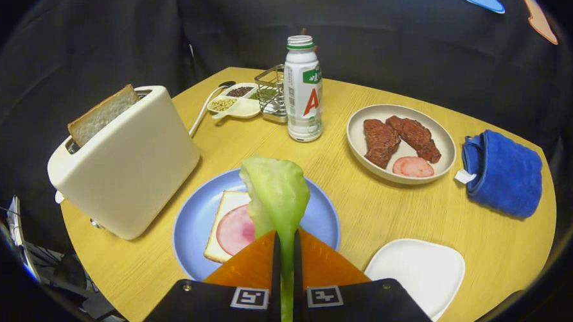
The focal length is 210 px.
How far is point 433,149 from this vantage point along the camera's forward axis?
0.285 metres

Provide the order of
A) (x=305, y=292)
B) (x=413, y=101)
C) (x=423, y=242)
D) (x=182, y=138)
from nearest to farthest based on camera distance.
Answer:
(x=305, y=292) → (x=423, y=242) → (x=182, y=138) → (x=413, y=101)

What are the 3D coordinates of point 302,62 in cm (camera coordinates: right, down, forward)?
(2.3, -16.3, 26.7)

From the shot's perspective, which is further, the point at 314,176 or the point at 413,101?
the point at 413,101

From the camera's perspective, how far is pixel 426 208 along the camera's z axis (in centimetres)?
23.3

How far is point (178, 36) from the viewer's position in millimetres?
671

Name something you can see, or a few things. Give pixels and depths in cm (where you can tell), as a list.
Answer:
- bread slice [229, 200]: 22.6 cm
- cream toaster [132, 165]: 21.4 cm
- blue plate [189, 226]: 24.2 cm
- lettuce leaf [275, 194]: 15.5 cm
- blue cloth [504, 171]
- white bottle [302, 95]: 30.8 cm

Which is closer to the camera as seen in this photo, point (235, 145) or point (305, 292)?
point (305, 292)

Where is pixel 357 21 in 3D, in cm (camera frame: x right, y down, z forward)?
(19.6, -42.8, 40.9)

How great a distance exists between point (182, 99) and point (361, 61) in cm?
57.2

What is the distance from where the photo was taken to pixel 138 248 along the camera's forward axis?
0.752 feet

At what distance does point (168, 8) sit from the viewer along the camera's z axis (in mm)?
528

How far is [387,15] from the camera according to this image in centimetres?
35.4

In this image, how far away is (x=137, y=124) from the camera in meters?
0.210

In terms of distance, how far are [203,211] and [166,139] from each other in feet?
0.426

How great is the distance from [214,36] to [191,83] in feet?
1.040

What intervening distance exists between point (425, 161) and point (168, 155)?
0.399 m

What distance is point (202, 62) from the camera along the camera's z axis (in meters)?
0.793
